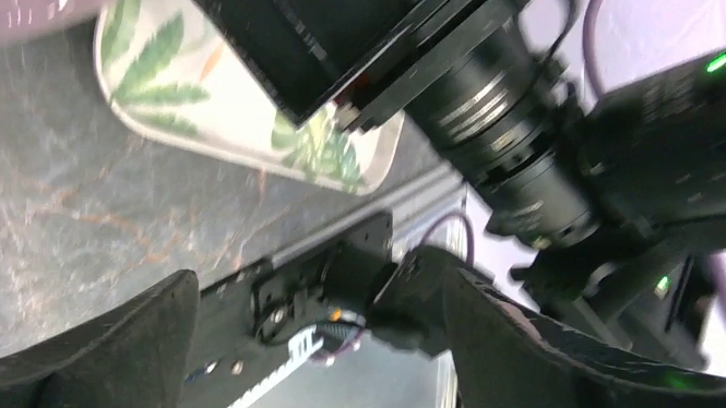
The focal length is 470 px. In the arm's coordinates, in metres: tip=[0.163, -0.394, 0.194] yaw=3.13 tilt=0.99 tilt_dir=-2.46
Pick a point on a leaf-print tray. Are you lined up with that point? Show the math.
Leaf-print tray: pixel (183, 94)
Spot straight below the gripper: (69, 189)
Offset right in the picture ≈ 0.075 m
Offset up in the picture ≈ 0.049 m
Picture right, in the arm's axes = (cos(yaw), sin(yaw)) = (cos(3.13), sin(3.13)) = (-1.000, 0.012)
Picture up, in the arm's axes = (-sin(yaw), cos(yaw)) = (-0.012, -1.000)
Move = offset right × picture right + offset up × picture up = 0.075 × (-1.000, 0.012) + 0.049 × (-0.012, -1.000) = (-0.076, -0.048) m
Target = tip + move = (0.163, -0.394) + (-0.076, -0.048) = (0.087, -0.442) m
Distance to move = √((-0.076)² + (-0.048)²) = 0.090 m
Lined up (within 0.02 m)? 0.090 ≥ 0.02, so no
